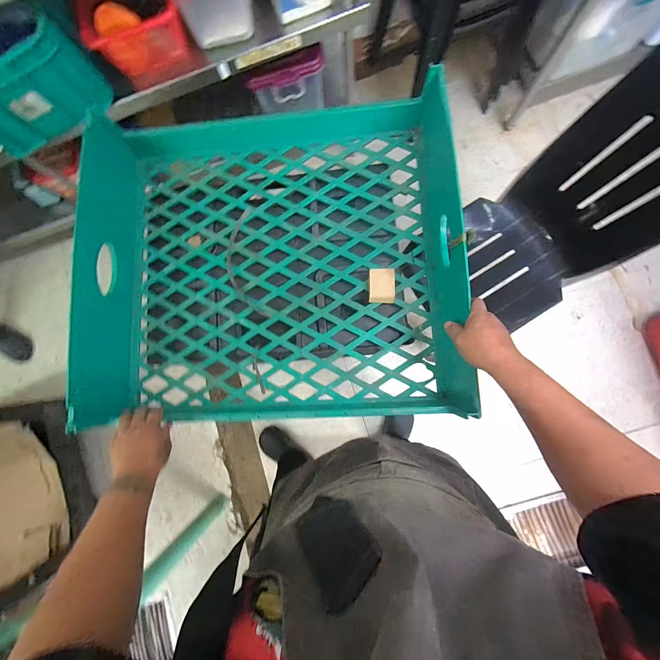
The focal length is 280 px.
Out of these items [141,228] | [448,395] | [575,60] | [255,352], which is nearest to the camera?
[448,395]

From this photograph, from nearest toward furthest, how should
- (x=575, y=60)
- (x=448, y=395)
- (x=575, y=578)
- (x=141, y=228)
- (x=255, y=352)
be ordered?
(x=575, y=578), (x=448, y=395), (x=255, y=352), (x=141, y=228), (x=575, y=60)

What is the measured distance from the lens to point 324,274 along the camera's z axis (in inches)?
25.16

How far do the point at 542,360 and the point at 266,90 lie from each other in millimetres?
1552

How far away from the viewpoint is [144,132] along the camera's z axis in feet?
2.195

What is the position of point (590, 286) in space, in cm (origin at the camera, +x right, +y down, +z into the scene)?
(108.1, -18.0, 115.5)

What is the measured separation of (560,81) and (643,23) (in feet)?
0.738

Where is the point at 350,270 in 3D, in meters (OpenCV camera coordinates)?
(0.047, -0.134, 0.629)

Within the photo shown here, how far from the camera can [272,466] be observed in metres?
1.202

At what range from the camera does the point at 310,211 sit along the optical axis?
65.9cm

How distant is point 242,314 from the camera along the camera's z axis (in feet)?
2.078

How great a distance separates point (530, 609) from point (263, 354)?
53.7 cm

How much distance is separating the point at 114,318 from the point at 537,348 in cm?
156.1

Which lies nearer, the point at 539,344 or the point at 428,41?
the point at 428,41

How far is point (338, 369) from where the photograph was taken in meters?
0.603

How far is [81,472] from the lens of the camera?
110.6 cm

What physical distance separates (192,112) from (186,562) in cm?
174.4

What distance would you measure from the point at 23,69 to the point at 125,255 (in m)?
0.560

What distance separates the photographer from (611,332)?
3.783 ft

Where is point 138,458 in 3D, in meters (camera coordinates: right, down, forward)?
(-0.316, 0.212, 0.461)

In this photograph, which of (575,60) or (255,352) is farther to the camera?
(575,60)

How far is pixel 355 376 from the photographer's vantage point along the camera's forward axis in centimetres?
60.2

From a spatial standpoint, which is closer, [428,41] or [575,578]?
[575,578]
